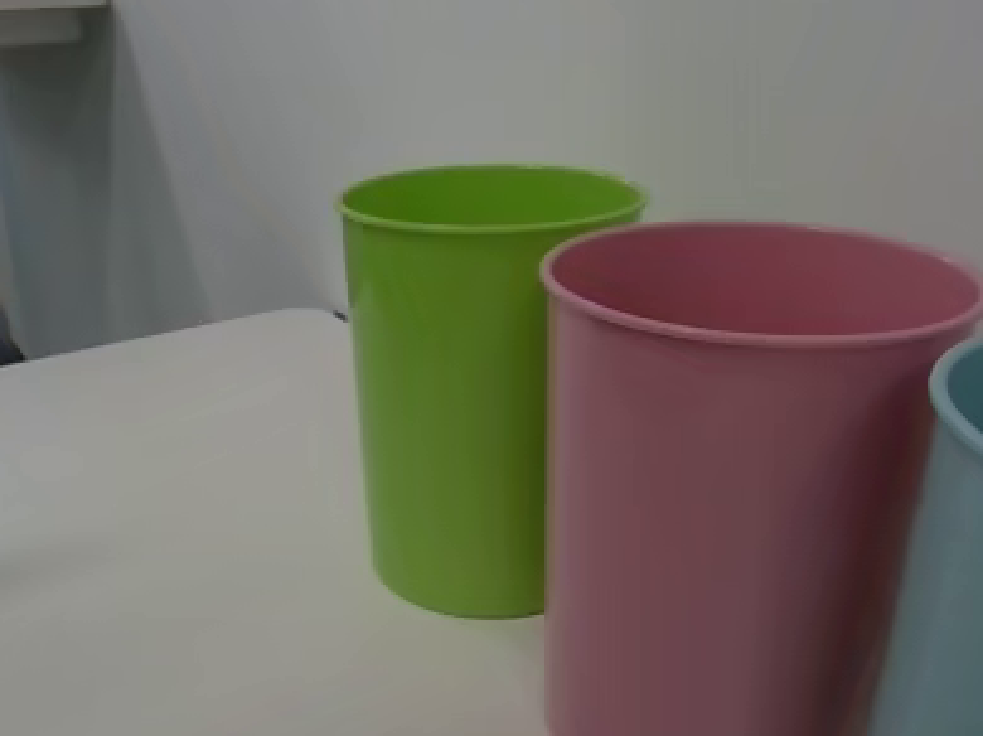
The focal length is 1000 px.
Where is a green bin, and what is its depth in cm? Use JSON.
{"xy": [480, 384], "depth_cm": 48.7}
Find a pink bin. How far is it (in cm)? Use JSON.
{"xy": [739, 517], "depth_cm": 34.3}
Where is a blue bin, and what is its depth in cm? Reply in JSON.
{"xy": [966, 580], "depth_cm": 25.5}
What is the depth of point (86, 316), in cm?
215.6
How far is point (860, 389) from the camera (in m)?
0.31
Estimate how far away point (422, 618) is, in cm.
56.3
